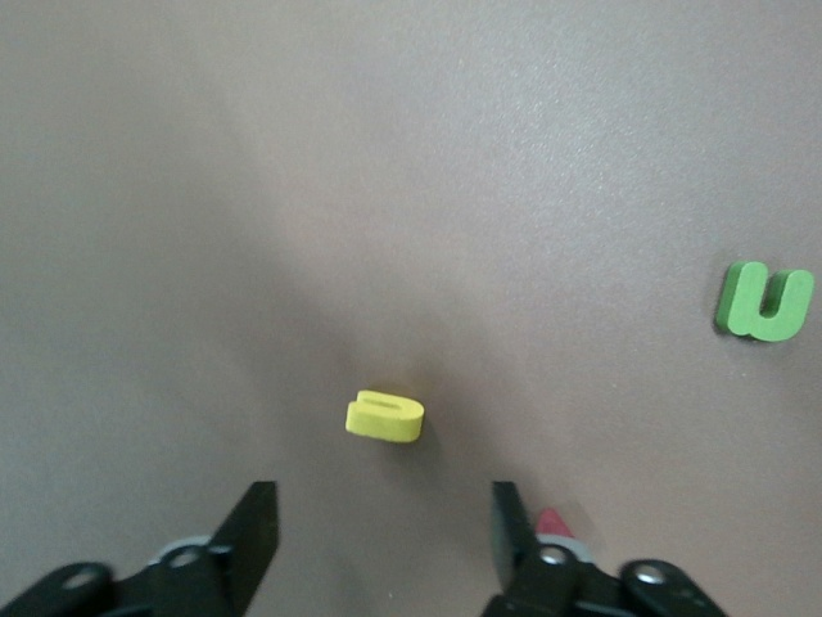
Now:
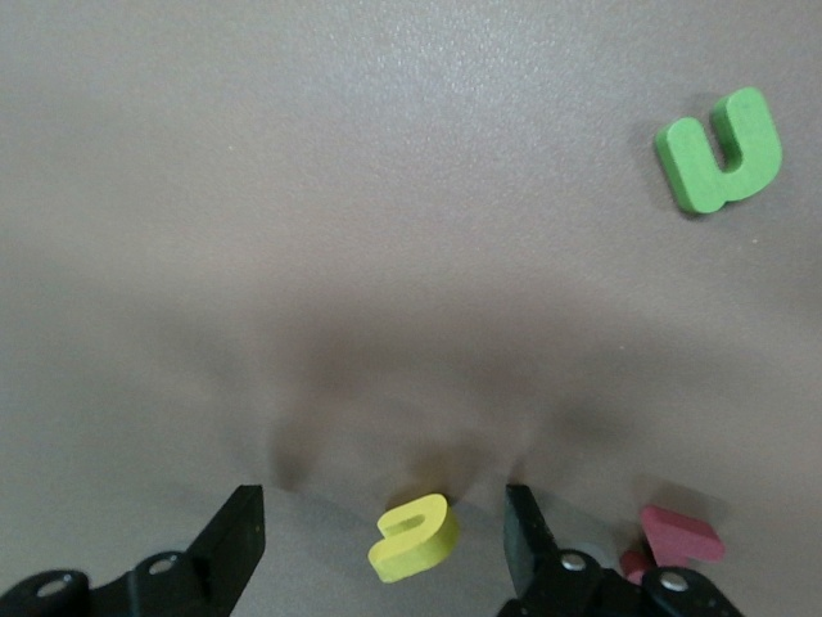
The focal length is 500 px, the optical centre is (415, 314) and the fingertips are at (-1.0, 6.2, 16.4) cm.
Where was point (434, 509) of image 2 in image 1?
[411, 407]
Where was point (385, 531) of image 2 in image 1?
[362, 400]
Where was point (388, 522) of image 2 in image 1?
[368, 396]
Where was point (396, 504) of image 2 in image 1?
[379, 389]
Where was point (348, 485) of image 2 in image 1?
[357, 351]
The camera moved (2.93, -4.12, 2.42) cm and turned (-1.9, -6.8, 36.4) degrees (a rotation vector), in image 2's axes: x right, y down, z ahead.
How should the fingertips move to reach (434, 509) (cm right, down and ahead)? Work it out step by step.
Match in image 1: (411, 407)
Lens distortion: small
Corrected for the turn = (411, 407) rotated by (1.9, 6.8, -36.4) degrees = (518, 358)
Parallax in y = 358 − 509 = -151 px
Pixels from centre = 358 − 314 = 44 px
Depth = (focal length × move down − pixels from centre × move ahead) / parallax = (500 × (-4.12) − 44 × 2.42) / (-151) = (-2060 − 106.48) / (-151) = -2166.48 / (-151) = 14.3 cm
Right of the camera = (x − centre x) × depth / focal length = (434 − 415) × 14.3 / 500 = 0.5 cm
Down from the camera = (y − centre y) × depth / focal length = (509 − 314) × 14.3 / 500 = 5.6 cm
From the fingertips = (right, down, depth) − fingertips = (0.5, 5.6, 14.3) − (-1.0, 6.2, 16.4) = (1.5, -0.6, -2.1) cm
Would closing now pinch that exact spot? yes
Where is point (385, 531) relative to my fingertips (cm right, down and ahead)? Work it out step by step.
Match in image 1: (362, 400)
Lens distortion: small
Corrected for the turn = (362, 400) rotated by (1.9, 6.8, -36.4) degrees = (474, 381)
Parallax in y = 381 − 531 = -150 px
Pixels from centre = 381 − 314 = 67 px
Depth = (focal length × move down − pixels from centre × move ahead) / parallax = (500 × (-4.12) − 67 × 2.42) / (-150) = (-2060 − 162.14) / (-150) = -2222.14 / (-150) = 14.8 cm
Right of the camera = (x − centre x) × depth / focal length = (385 − 415) × 14.8 / 500 = -0.9 cm
Down from the camera = (y − centre y) × depth / focal length = (531 − 314) × 14.8 / 500 = 6.4 cm
From the fingertips = (right, down, depth) − fingertips = (-0.9, 6.4, 14.8) − (-1.0, 6.2, 16.4) = (0.1, 0.2, -1.6) cm
Would closing now pinch that exact spot? yes
